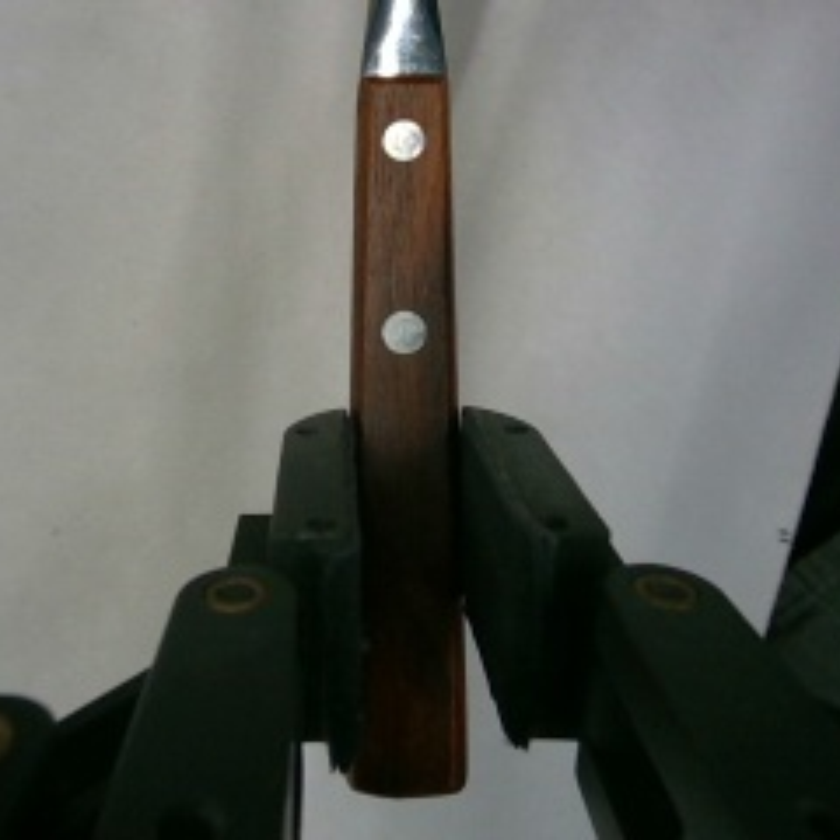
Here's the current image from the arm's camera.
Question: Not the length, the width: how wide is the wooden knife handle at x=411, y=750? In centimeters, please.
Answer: Approximately 1.1 centimeters

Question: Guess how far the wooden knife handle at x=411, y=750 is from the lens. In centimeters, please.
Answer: Approximately 8.5 centimeters

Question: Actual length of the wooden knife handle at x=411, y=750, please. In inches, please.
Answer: Approximately 3.3 inches

